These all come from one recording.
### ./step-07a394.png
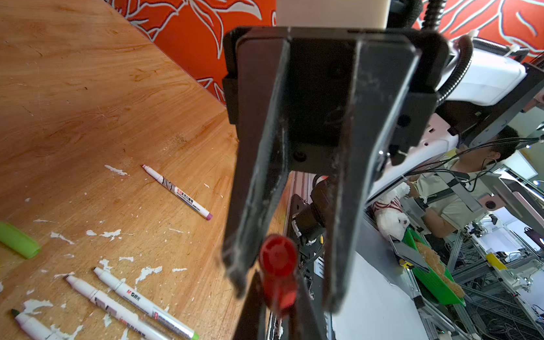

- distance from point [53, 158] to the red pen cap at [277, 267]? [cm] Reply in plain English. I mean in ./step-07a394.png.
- It comes to 33.7 cm.
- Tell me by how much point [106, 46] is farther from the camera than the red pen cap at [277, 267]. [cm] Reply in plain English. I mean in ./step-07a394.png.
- Approximately 38.0 cm.
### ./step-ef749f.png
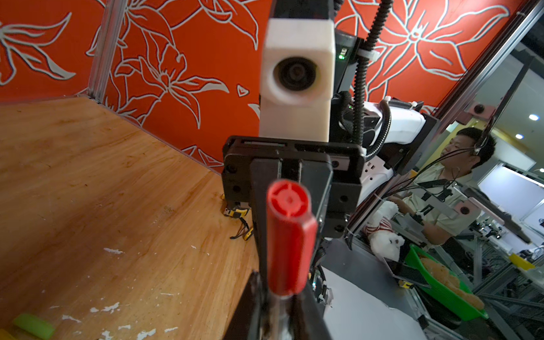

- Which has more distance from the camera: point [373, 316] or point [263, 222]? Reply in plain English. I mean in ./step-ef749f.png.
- My answer is point [373, 316].
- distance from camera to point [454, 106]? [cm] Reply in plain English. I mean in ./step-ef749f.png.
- Around 63.6 cm.
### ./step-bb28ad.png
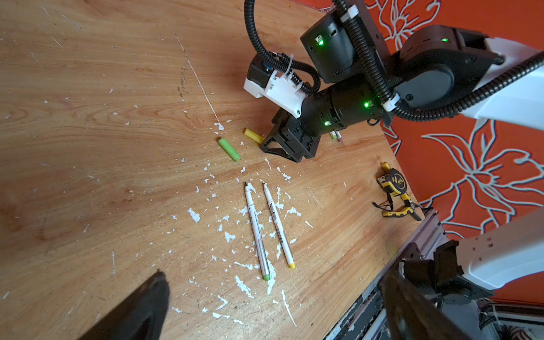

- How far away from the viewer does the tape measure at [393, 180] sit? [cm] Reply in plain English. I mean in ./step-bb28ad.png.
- Approximately 55.6 cm.
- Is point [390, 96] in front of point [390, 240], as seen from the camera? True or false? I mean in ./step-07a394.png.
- true
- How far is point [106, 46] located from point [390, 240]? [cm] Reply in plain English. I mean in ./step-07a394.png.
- The distance is about 96.2 cm.
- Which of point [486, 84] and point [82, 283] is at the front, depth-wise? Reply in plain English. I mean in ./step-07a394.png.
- Pretty sure it's point [82, 283].
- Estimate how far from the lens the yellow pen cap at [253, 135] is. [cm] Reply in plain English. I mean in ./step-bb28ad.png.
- Close to 38.5 cm.
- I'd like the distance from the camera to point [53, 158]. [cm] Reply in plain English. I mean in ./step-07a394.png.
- 26.9 cm, roughly.
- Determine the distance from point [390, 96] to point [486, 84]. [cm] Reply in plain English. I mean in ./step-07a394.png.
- Around 30.4 cm, point to point.
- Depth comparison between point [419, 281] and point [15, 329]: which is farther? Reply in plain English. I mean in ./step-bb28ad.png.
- I think point [419, 281].
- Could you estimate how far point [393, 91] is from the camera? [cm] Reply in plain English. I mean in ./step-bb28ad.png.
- About 22.0 cm from the camera.
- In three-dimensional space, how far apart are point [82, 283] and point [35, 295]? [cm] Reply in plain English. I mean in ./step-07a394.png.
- It comes to 3.1 cm.
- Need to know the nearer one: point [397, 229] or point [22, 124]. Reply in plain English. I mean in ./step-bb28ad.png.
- I'd say point [22, 124].
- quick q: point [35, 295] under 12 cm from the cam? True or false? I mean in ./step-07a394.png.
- false
